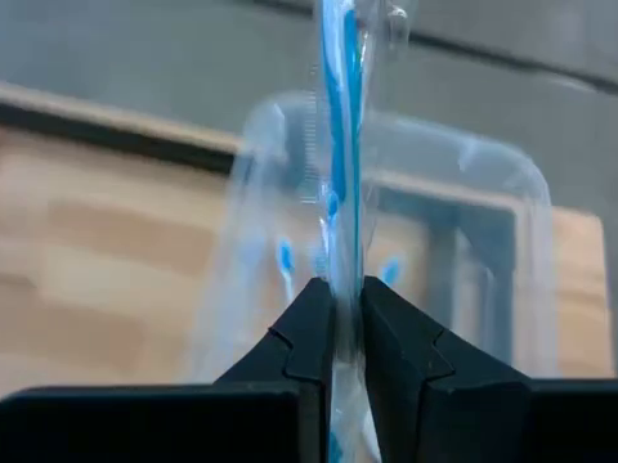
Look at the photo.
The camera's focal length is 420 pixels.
Looking through the camera, the point at (269, 45) is about 1.45 m away.
The distance from the camera to the point at (303, 333) is 0.07 m.
From the viewpoint of this photo, the point at (149, 108) is 1.31 m away.
